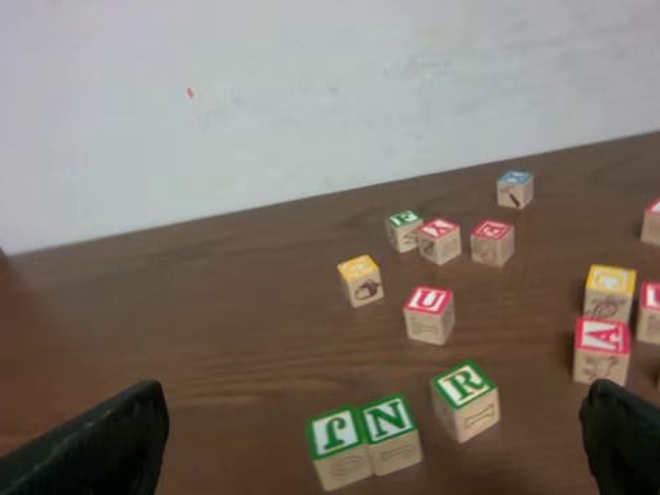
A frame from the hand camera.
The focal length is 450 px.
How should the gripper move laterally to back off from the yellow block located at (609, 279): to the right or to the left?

Left

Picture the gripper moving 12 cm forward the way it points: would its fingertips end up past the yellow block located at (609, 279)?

No

